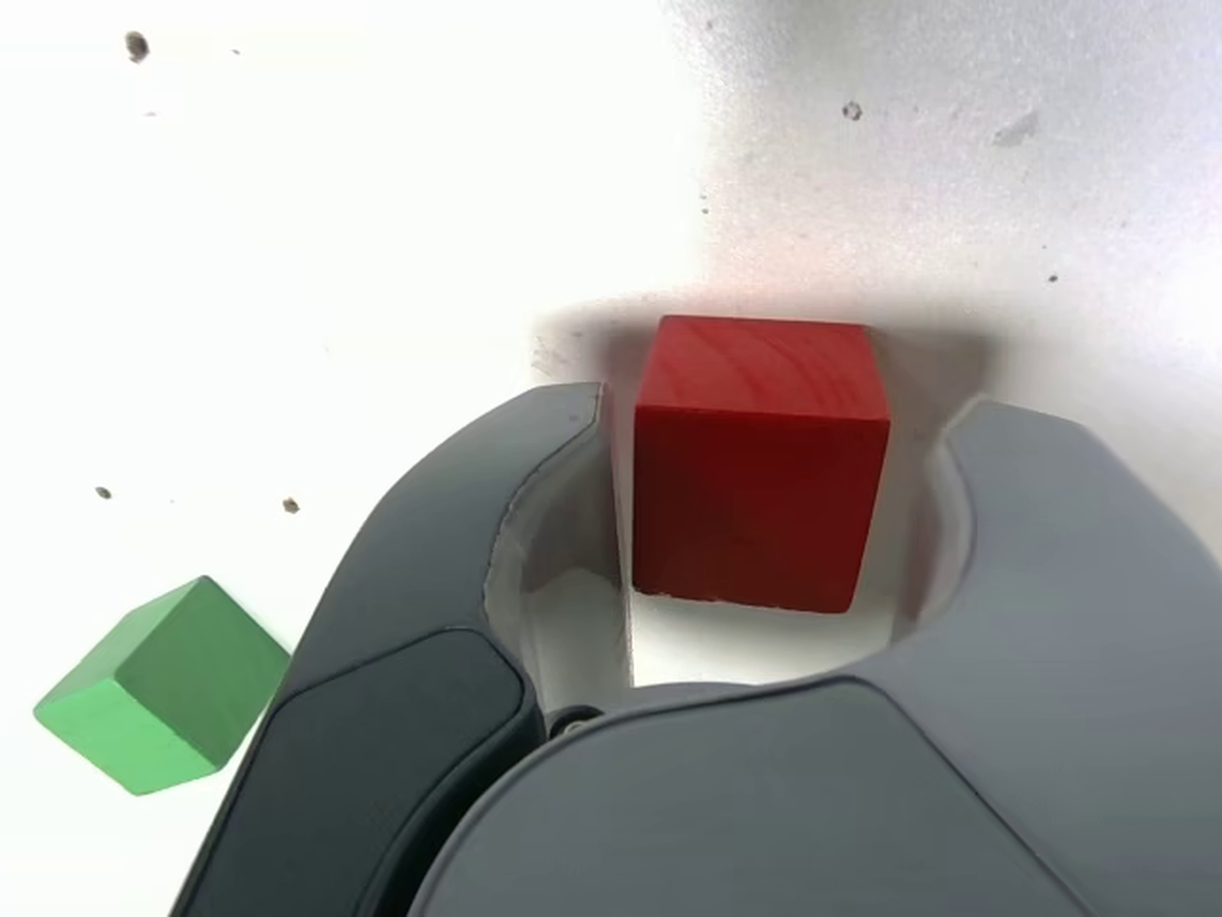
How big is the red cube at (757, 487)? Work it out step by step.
Actual size ≈ 5.5 cm
Edge pixels: (751, 605), (767, 319)
Size in the image = √((767 - 751)² + (605 - 319)²) = 286 px
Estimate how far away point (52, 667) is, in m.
0.259
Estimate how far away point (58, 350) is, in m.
0.184
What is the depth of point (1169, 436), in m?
0.147
